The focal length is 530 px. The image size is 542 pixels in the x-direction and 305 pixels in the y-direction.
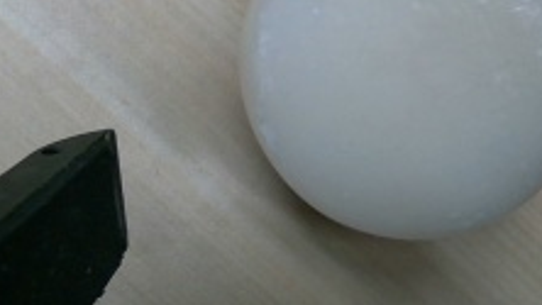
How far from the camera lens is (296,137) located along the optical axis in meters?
0.093

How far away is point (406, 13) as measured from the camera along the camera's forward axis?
0.086m

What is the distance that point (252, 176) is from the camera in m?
0.135

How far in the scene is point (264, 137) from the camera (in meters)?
0.095

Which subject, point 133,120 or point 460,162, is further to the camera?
point 133,120

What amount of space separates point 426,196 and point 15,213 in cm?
6.3

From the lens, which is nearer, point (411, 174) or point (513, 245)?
point (411, 174)

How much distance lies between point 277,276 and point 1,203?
0.083 metres

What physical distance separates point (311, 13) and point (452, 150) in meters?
0.034

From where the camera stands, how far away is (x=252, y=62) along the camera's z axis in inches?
3.64

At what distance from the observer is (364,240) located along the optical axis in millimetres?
137

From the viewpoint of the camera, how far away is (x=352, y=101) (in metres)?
0.090

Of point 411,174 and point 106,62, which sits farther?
point 106,62

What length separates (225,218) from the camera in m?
0.139

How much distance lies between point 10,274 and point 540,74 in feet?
0.275

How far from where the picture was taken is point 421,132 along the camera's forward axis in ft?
0.294

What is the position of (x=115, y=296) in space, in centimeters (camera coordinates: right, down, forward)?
(-3.9, 3.7, 14.6)

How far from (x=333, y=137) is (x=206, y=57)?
5.0cm

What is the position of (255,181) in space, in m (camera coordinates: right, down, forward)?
(-0.004, 0.007, 0.136)

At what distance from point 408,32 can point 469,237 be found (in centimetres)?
7.1

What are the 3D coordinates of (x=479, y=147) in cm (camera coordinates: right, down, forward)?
(3.7, -0.1, 8.9)
